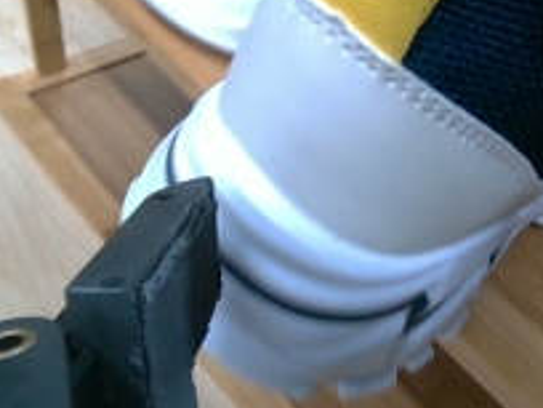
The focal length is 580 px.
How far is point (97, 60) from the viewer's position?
444 mm

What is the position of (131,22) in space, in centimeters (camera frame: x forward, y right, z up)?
(20.1, -4.7, 6.2)

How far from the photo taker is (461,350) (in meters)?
0.15

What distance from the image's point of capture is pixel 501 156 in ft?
0.34

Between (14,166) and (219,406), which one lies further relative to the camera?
(14,166)

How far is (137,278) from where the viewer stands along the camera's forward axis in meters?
0.07

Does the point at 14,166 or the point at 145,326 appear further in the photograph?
the point at 14,166

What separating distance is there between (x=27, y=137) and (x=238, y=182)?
1.052 feet

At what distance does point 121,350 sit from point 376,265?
0.06 m

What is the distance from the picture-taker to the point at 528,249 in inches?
6.82

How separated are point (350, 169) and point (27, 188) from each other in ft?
1.03

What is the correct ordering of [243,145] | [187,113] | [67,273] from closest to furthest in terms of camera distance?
[243,145] < [67,273] < [187,113]

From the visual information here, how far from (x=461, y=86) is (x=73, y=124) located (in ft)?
1.17

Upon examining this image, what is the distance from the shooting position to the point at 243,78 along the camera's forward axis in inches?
4.78

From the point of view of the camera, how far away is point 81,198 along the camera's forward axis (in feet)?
1.24

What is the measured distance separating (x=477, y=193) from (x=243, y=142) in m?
0.05

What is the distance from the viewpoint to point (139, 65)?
0.45m

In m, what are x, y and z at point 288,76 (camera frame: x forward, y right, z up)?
(0.112, 0.004, 0.025)

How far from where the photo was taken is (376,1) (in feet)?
0.32

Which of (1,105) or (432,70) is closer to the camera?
(432,70)

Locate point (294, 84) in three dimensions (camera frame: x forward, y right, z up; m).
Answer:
(0.111, 0.005, 0.023)

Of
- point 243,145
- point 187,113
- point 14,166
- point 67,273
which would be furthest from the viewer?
point 187,113

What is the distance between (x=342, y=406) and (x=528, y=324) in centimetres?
18.8
